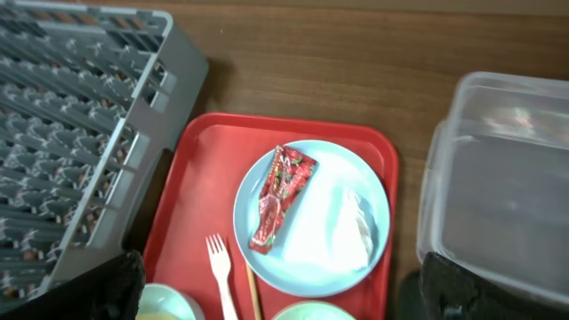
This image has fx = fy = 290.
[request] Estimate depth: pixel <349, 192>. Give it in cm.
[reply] 35.4
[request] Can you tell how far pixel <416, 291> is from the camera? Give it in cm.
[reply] 31.4
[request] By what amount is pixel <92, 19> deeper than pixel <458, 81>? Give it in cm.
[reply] 7.1
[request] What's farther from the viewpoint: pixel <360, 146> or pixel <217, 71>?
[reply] pixel <217, 71>
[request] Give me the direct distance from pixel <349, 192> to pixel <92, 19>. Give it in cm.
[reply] 47.6
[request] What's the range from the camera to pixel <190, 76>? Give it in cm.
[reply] 43.2
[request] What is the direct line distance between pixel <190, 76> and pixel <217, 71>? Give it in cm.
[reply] 5.1
